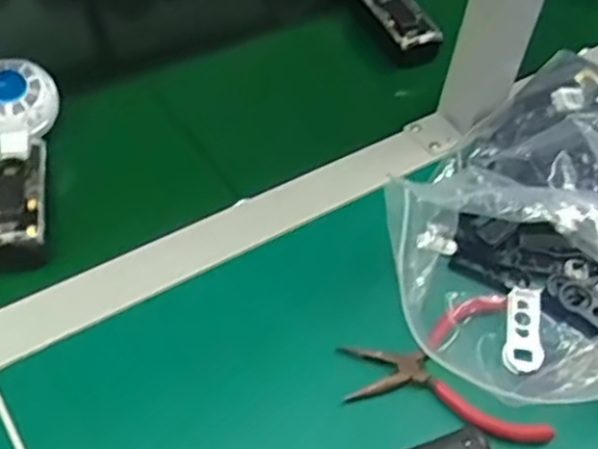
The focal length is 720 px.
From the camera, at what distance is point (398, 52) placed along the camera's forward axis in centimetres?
66.1

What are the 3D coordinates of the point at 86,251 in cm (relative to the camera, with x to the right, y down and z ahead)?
(-17.7, 2.3, 59.9)

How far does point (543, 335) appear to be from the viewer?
477 millimetres

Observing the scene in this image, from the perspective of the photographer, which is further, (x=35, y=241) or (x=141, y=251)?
(x=141, y=251)

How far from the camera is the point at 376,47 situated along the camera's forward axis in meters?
0.68

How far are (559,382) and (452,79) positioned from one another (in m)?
0.26

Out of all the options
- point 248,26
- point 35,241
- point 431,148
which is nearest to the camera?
point 35,241

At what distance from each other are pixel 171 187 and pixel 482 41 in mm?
272

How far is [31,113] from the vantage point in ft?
1.73

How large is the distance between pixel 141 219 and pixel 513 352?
1.010 ft

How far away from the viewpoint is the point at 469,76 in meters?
0.58

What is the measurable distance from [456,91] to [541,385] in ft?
0.83

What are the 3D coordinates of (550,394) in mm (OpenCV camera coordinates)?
(149, 101, 440)

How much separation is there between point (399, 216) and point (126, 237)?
247 mm

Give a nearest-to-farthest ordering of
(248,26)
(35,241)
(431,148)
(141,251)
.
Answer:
(35,241), (141,251), (431,148), (248,26)

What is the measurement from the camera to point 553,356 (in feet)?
1.54

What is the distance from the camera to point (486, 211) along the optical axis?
17.88 inches

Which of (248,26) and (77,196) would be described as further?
(248,26)

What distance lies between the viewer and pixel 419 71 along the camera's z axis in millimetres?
655

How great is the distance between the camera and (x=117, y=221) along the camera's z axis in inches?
23.46

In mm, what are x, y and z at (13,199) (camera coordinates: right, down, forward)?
(-195, -17, 489)

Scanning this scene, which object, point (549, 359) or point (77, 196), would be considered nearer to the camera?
point (549, 359)

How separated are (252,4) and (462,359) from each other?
588 millimetres
